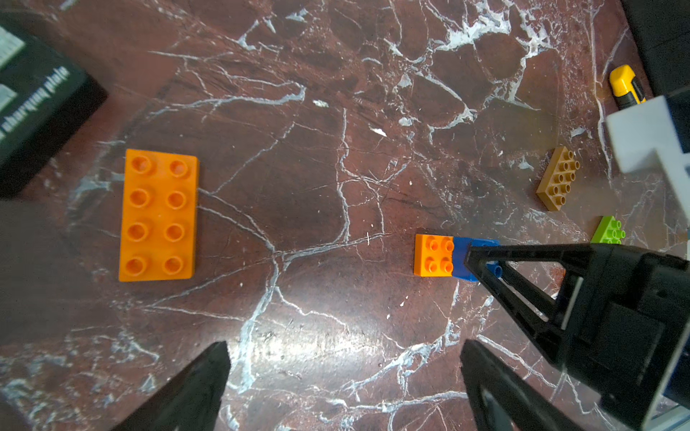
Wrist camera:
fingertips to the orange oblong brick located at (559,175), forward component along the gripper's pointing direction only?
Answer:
18.8 centimetres
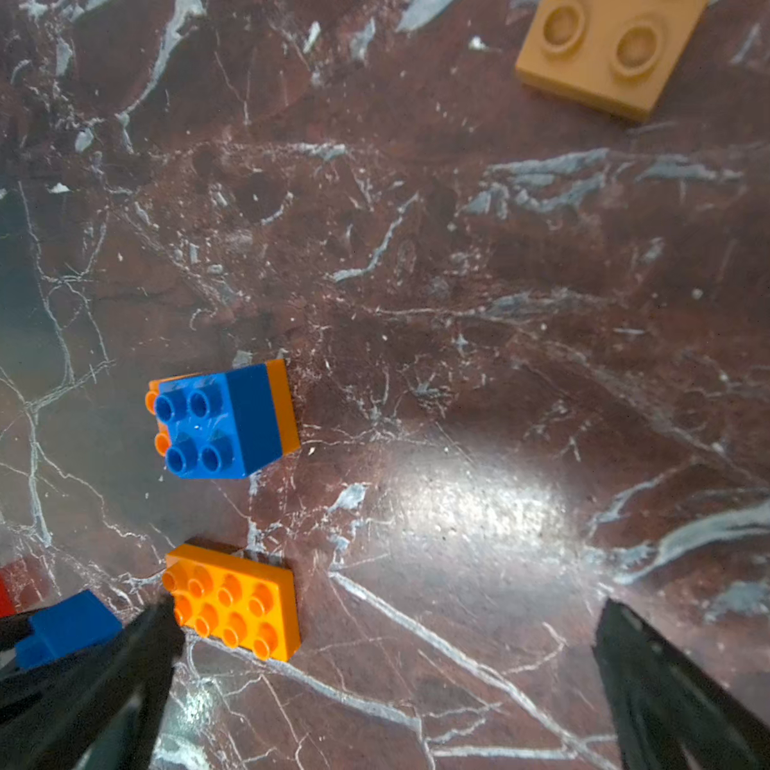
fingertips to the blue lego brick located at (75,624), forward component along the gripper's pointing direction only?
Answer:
3.6 centimetres
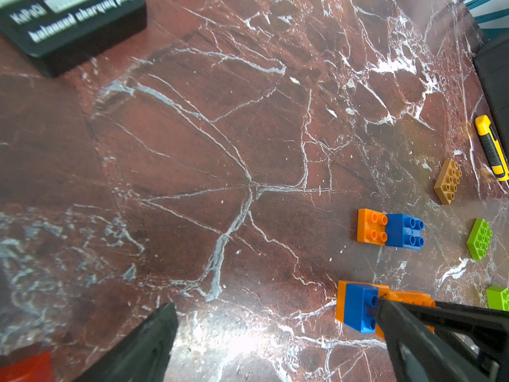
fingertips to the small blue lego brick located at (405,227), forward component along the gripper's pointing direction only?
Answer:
11.4 centimetres
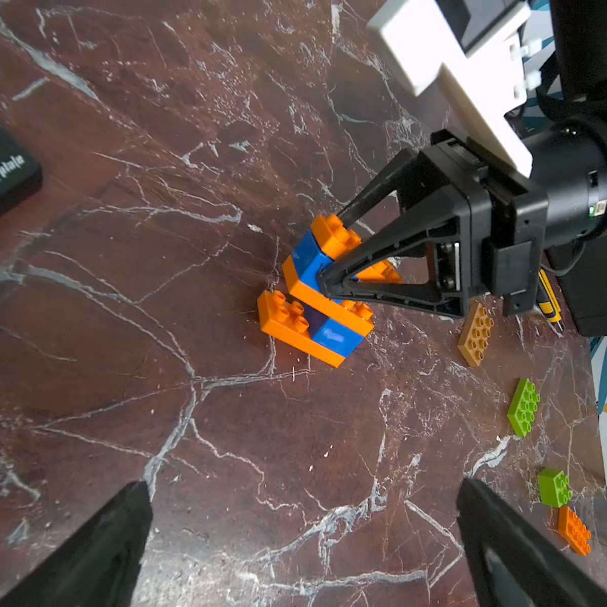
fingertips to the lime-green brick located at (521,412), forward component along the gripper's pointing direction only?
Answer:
24.3 centimetres
